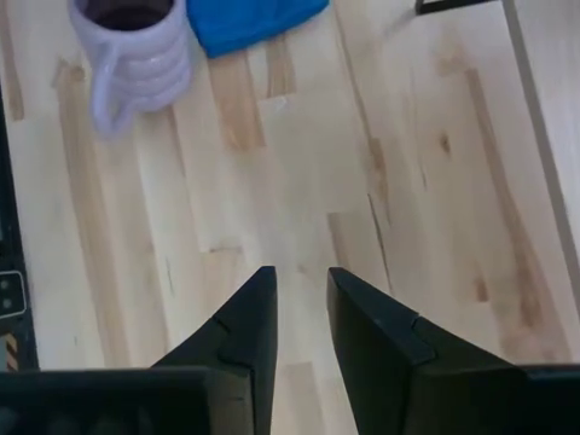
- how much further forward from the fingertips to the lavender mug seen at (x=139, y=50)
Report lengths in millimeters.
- Approx. 232 millimeters.
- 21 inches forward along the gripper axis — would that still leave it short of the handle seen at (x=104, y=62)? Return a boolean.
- false
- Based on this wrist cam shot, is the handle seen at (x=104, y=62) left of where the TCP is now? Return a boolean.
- true
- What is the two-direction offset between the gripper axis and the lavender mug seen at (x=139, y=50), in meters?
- Move 0.11 meters left and 0.07 meters up.
